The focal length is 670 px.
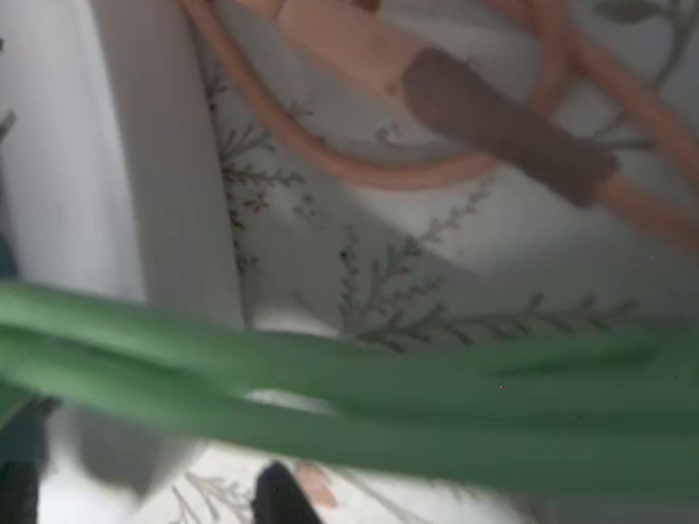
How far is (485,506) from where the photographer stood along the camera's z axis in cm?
11.6

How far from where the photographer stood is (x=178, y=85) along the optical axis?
0.104 meters

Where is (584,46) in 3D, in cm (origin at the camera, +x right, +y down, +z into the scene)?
(2.9, -2.7, 9.6)

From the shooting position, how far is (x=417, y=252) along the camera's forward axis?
0.110 m

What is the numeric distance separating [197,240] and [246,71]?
0.092ft

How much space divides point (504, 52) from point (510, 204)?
0.065 ft

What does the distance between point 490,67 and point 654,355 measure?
3.8 cm

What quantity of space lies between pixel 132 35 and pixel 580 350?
0.072 meters

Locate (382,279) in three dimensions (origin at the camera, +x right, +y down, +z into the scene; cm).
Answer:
(0.4, 0.2, 11.3)

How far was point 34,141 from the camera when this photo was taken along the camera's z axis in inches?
3.68

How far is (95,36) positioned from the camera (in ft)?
0.288

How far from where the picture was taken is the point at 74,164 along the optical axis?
0.092m

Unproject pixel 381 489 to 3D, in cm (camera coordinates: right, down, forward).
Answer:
(0.3, 3.3, 12.2)

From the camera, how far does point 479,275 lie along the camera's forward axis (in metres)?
0.108

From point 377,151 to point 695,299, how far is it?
0.137ft

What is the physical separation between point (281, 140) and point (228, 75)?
0.046 ft

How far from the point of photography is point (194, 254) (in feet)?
0.341

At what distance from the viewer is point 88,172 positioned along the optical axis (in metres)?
0.092
